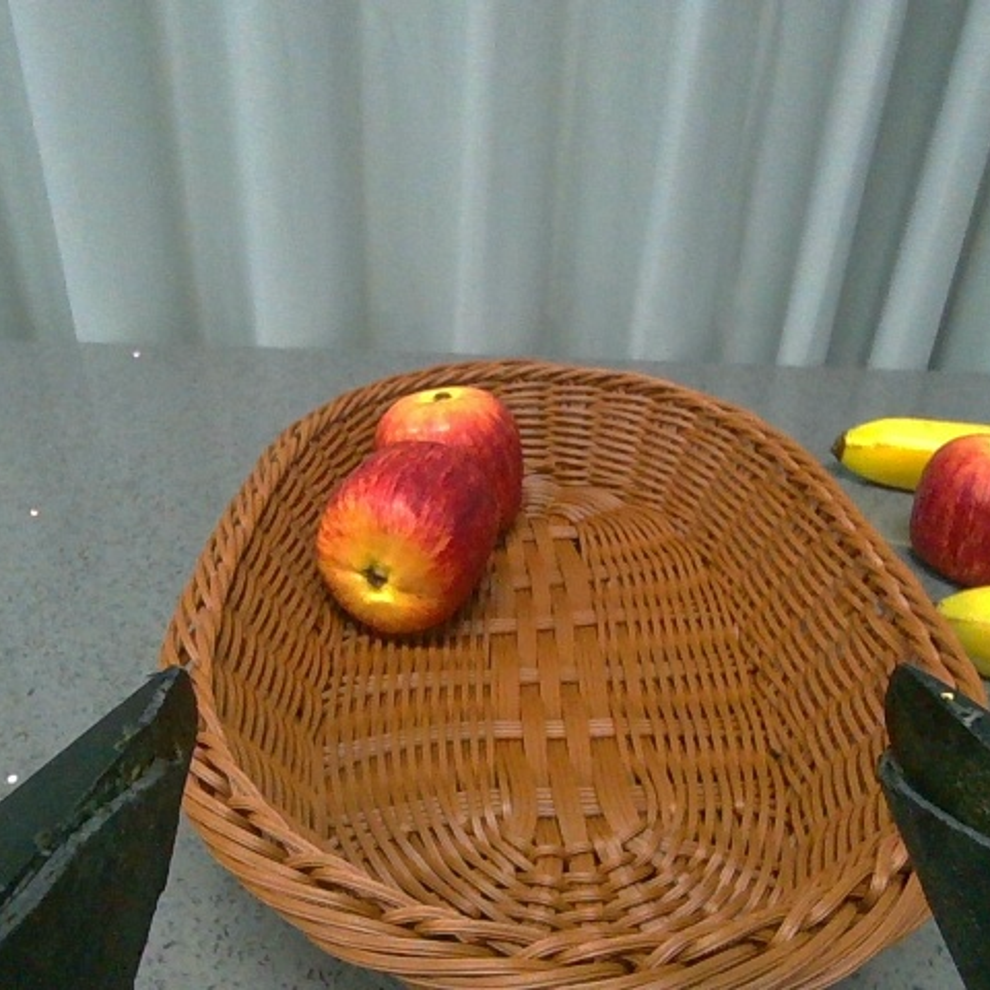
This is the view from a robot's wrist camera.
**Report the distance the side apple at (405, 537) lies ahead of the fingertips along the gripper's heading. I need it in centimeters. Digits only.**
17.2

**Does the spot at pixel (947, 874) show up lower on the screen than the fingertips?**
yes

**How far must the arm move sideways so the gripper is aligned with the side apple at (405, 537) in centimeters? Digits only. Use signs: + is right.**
-2.6

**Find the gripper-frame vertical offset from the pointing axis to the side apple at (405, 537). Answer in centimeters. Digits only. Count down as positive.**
8.7

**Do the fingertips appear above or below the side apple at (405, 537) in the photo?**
below

